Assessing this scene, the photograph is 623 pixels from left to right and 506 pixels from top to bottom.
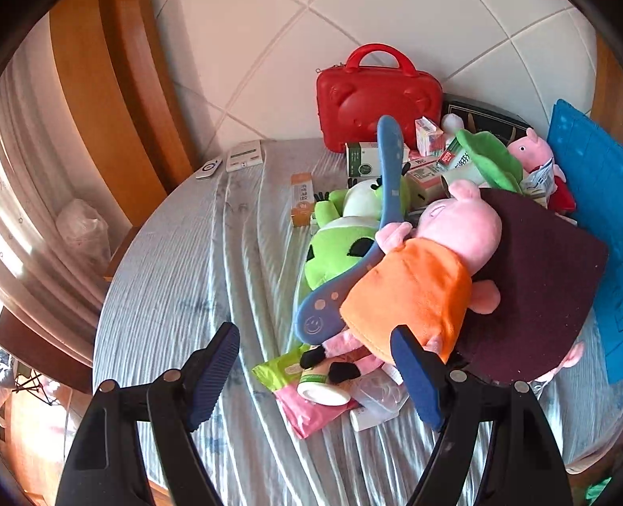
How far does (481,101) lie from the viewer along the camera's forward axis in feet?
1.55

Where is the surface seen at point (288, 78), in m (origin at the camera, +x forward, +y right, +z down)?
(0.557, -0.064, -0.493)

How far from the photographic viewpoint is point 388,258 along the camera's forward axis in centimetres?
19.8

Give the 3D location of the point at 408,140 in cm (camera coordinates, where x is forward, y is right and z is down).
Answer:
(48.1, 21.9, -25.7)

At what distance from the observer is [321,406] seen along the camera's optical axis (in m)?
0.21

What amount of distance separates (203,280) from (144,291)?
0.442 ft

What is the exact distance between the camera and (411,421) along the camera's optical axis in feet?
0.70

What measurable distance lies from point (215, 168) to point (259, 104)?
0.24 m

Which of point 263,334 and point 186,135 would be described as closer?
point 263,334

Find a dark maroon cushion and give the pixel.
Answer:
[540,288]

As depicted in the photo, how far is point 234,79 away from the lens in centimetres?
55.5

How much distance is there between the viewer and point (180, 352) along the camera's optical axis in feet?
0.97

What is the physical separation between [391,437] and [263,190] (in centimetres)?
50.7

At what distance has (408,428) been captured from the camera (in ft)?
0.68

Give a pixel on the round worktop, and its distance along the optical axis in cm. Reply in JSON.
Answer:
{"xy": [187, 280], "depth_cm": 38.4}

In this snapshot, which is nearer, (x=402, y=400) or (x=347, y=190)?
(x=402, y=400)

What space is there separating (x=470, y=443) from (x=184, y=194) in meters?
0.69

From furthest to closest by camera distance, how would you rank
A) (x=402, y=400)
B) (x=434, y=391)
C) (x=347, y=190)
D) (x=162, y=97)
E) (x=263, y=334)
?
(x=162, y=97), (x=347, y=190), (x=263, y=334), (x=402, y=400), (x=434, y=391)

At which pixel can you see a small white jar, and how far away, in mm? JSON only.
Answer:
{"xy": [324, 389], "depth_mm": 189}

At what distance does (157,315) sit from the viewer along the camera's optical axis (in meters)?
0.34
